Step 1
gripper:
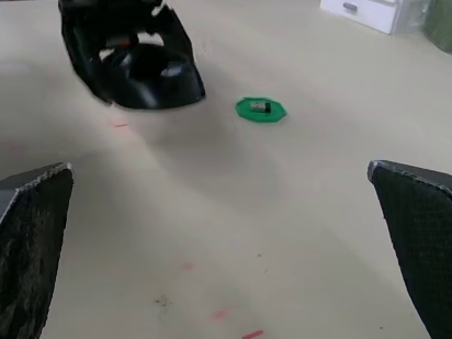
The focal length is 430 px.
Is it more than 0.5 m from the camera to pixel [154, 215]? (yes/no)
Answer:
No.
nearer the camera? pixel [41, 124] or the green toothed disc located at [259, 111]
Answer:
pixel [41, 124]
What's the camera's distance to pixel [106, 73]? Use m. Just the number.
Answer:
0.277
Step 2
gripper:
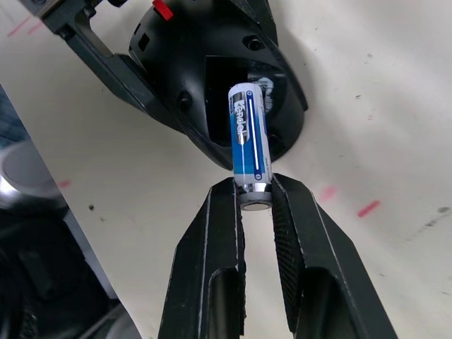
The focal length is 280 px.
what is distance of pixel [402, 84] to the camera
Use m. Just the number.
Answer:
0.140
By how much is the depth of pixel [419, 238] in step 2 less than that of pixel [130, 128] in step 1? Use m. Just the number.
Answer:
0.246
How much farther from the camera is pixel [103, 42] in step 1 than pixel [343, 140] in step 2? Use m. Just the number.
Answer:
0.148
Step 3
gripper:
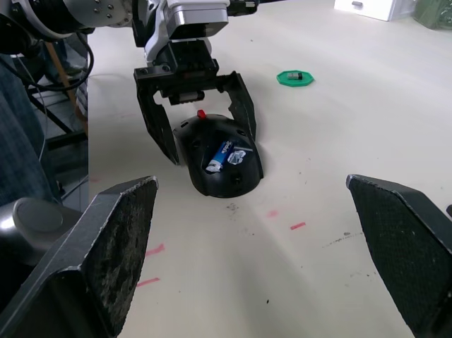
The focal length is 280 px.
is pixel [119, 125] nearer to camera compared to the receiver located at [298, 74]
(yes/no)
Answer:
Yes.
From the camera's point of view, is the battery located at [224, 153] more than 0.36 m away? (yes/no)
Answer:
No.
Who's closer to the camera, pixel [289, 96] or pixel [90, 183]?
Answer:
pixel [90, 183]
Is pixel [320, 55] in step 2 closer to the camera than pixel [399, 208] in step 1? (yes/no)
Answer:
No.
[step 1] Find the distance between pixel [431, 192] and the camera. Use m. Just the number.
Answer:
0.083
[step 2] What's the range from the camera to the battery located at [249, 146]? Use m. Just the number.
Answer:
0.100
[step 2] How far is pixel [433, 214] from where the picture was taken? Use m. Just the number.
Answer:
0.131
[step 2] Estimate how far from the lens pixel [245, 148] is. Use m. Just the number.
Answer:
0.100
